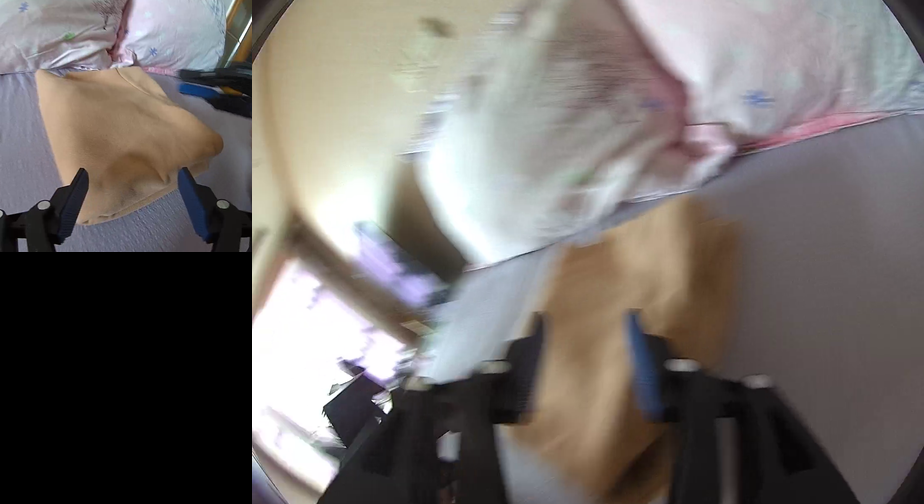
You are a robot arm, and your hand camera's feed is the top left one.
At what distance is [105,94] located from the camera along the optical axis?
0.744ft

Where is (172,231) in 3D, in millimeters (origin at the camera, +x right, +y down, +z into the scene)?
(52, 118, 161)

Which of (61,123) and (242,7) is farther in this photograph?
(242,7)

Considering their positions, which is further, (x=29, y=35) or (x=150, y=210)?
(x=29, y=35)

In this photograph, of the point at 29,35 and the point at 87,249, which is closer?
the point at 87,249

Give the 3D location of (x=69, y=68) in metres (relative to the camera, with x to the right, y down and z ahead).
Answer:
(-0.125, -0.126, 0.349)

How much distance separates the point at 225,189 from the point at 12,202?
0.980ft

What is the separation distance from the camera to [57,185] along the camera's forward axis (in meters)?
0.164

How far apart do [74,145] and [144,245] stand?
4.83 inches

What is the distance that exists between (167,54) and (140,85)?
238 millimetres

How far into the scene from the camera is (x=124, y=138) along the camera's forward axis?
17.9 cm

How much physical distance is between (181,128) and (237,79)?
3.98 inches

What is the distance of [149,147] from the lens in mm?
182

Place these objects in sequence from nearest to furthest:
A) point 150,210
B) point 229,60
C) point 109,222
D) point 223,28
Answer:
1. point 109,222
2. point 150,210
3. point 223,28
4. point 229,60

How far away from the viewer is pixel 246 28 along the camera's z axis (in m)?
1.193

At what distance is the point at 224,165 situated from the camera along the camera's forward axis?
0.921ft

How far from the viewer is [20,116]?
213 millimetres

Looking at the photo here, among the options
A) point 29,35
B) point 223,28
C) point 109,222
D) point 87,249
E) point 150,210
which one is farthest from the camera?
point 223,28

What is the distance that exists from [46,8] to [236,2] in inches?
35.38

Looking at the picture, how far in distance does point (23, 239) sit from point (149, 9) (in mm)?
509

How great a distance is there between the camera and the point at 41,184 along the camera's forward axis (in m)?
0.158

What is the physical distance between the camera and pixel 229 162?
0.962 feet

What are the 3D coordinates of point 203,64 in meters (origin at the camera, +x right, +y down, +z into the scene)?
(0.274, -0.222, 0.538)
